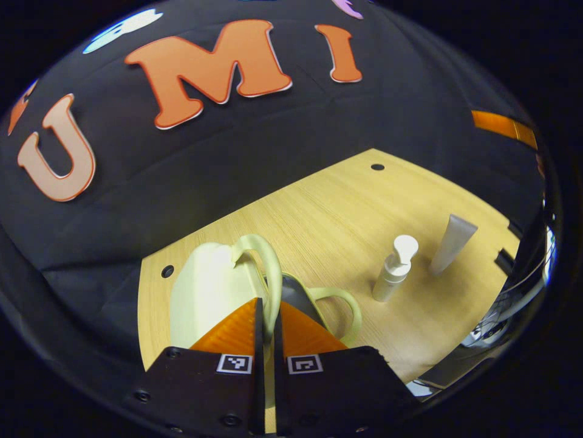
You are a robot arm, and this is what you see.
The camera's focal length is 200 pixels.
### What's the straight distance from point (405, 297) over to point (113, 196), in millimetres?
760 mm

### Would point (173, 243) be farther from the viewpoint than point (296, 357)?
yes

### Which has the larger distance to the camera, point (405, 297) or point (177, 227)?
point (177, 227)

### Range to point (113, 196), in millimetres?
348 mm

